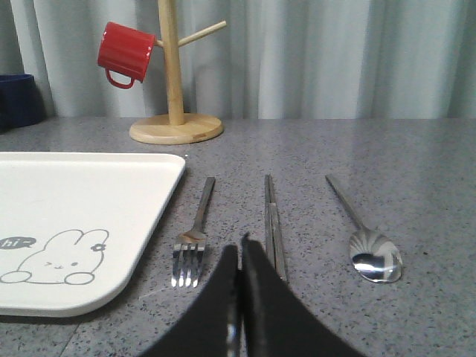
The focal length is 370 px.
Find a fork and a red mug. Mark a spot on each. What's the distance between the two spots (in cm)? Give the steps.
Fork: at (189, 245), depth ≈ 27.4 cm
Red mug: at (126, 47), depth ≈ 50.2 cm
Offset in the image plane ≈ 25.0 cm
Depth offset = 50.2 - 27.4 = 22.8 cm
Distance = √(offset in the image plane² + depth offset²) = √(25.0² + 22.8²) = 33.8 cm
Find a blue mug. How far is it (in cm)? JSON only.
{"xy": [22, 107], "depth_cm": 62.4}
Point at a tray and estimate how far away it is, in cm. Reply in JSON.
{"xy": [82, 213], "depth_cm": 34.6}
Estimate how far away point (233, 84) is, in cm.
65.6
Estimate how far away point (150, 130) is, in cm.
56.4
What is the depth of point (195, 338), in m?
0.066
